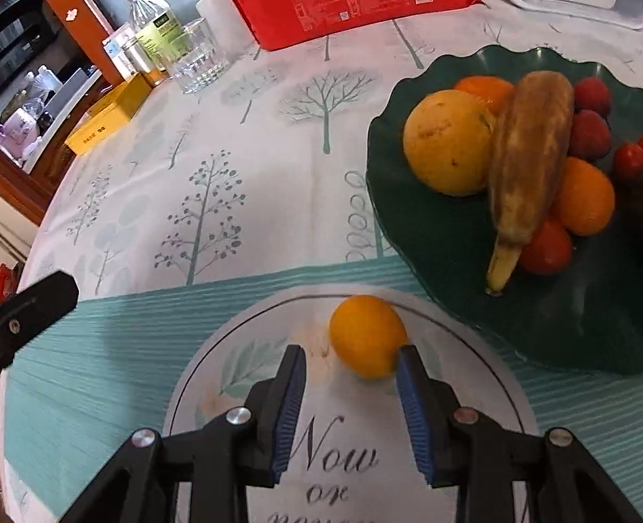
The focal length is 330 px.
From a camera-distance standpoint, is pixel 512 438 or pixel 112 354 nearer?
pixel 512 438

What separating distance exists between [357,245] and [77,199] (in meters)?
0.443

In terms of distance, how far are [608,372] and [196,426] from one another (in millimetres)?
204

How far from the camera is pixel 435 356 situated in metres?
0.136

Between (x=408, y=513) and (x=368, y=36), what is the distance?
16.28 inches

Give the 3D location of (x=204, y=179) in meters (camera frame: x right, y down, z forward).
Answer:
(-0.101, -0.070, 0.258)

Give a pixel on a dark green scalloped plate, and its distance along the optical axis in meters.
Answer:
(614, 329), 0.095 meters

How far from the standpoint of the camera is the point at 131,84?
1.414 feet

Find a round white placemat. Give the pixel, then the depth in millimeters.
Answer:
(358, 426), 133 millimeters

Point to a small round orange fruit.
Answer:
(368, 342)

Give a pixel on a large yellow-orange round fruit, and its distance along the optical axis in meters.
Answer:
[447,141], 0.127 meters

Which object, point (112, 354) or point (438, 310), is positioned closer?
point (438, 310)

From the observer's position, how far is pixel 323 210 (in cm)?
19.6

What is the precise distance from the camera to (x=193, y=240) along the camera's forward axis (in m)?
0.226

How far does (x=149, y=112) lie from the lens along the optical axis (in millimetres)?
414

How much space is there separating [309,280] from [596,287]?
15.1 cm

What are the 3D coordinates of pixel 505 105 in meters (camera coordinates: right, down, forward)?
(0.076, -0.068, 0.110)

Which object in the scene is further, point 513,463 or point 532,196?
point 532,196

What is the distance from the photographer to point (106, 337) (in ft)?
0.715

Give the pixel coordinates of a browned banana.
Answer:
(524, 170)

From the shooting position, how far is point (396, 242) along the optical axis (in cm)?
13.8

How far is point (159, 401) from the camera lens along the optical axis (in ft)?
0.571
